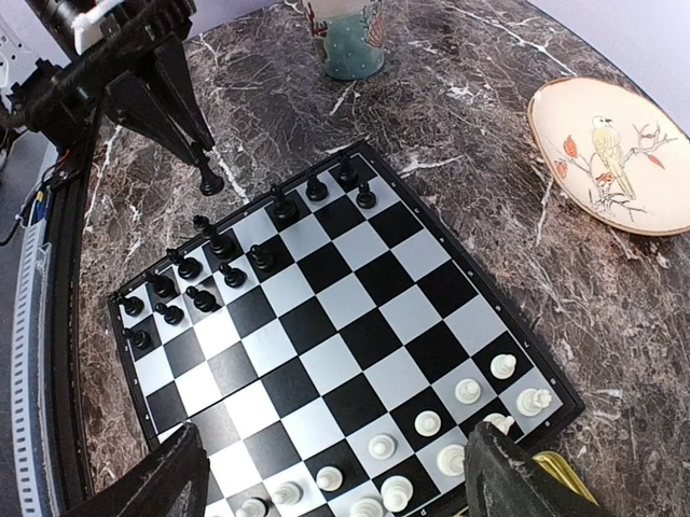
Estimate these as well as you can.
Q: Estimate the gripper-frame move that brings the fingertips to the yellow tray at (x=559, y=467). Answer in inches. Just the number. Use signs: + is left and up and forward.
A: -5.7, -4.5, 1.8
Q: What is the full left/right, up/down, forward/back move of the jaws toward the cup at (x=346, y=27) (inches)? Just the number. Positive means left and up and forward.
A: -0.4, 6.3, 13.0
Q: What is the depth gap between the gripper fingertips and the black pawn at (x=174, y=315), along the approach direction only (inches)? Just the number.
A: 6.3
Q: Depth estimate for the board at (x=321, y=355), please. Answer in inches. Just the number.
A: 9.5
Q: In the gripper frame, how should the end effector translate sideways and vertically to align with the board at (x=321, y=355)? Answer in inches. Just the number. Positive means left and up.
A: 0.4, -2.9
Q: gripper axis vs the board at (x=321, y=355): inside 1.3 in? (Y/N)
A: N.
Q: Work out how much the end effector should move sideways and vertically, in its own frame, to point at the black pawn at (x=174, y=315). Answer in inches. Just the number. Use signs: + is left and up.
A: 5.0, -2.7
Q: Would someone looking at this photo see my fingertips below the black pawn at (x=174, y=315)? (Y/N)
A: Y.
